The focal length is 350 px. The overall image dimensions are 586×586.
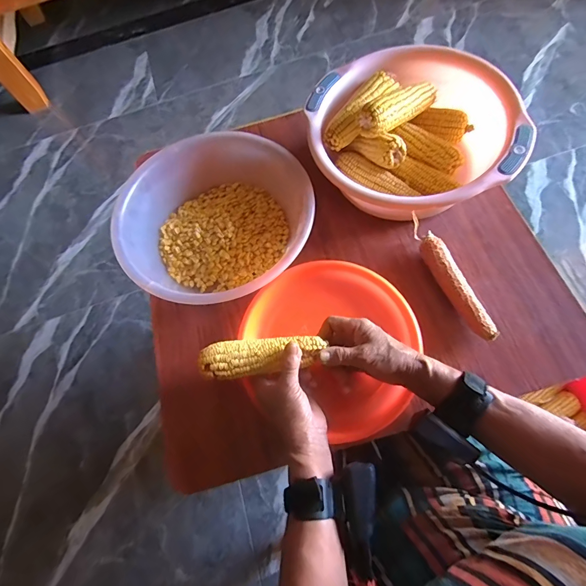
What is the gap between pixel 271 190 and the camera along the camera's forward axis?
58.5cm

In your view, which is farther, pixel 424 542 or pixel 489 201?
pixel 489 201

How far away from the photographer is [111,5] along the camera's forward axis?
1.572m

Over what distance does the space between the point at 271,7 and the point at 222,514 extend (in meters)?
1.947

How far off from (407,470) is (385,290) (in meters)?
0.242

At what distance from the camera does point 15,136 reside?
1.293 metres

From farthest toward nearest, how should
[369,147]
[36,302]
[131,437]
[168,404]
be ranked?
[36,302]
[131,437]
[369,147]
[168,404]

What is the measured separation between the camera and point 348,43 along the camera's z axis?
1443 millimetres

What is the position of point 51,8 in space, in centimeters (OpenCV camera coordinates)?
(-107.3, -126.6, 155.5)

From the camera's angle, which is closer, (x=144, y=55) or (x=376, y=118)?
(x=376, y=118)

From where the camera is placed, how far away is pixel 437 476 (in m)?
0.445

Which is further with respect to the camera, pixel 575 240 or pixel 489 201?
pixel 575 240

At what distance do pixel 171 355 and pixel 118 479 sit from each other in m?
0.554

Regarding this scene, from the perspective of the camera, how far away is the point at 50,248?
3.693ft

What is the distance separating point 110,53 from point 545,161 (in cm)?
177.2

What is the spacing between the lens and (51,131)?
139.0 cm

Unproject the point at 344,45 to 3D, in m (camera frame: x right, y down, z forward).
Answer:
(0.214, -1.021, 1.441)

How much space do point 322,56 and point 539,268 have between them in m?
1.343

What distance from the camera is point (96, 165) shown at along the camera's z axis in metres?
1.260

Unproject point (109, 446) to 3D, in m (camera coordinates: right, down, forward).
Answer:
(-0.460, 0.384, 0.874)

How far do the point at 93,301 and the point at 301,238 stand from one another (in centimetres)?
85.7

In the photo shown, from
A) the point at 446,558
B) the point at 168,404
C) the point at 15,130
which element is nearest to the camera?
the point at 446,558

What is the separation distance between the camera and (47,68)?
5.019ft
